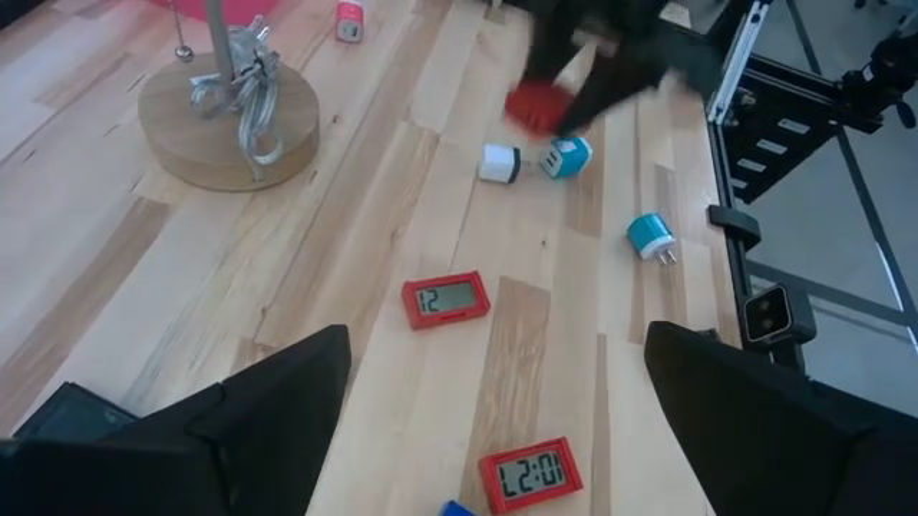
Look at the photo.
Which way must the blue-white plug at 565,158 move, left or right in the image, to line up with the gripper?
left
Is the straight-line separation between the white plug at 499,162 and the gripper's fingertips more than 20 centimetres?
Yes
